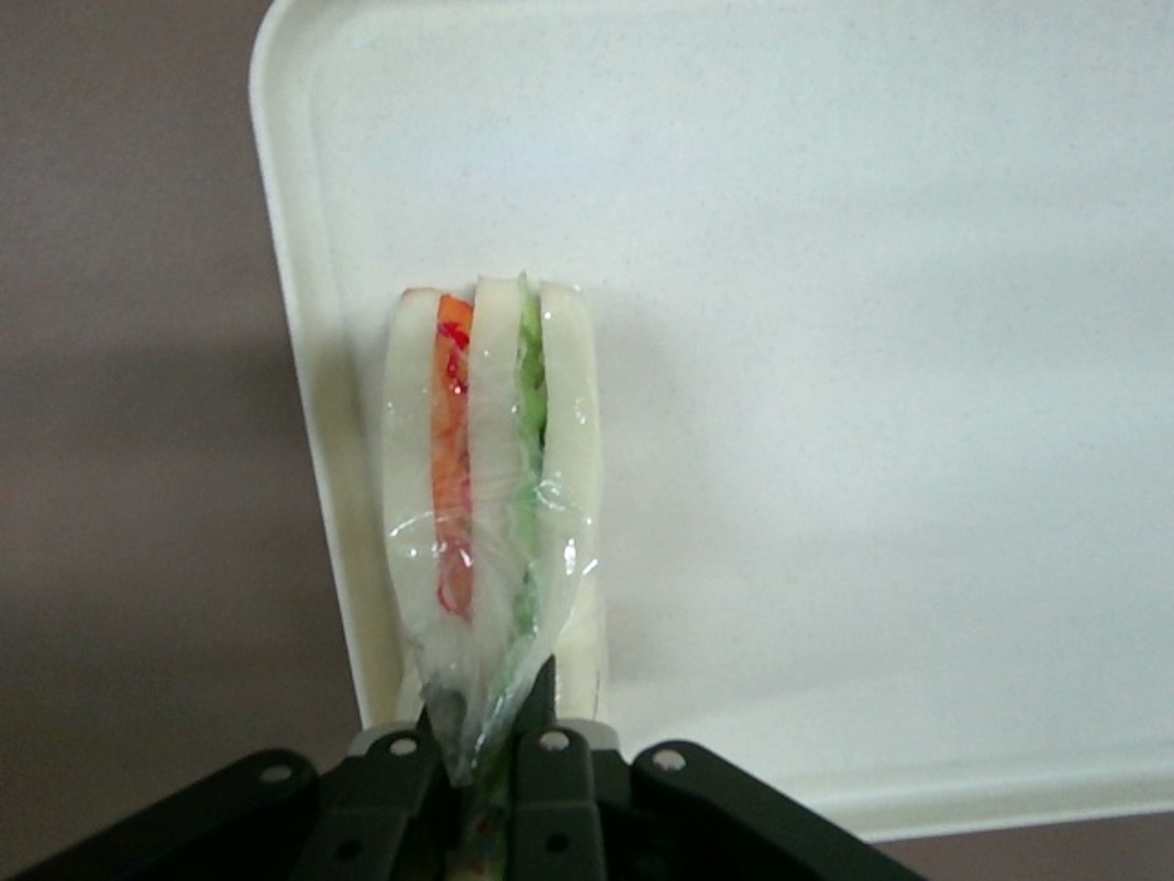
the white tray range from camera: 20 cm
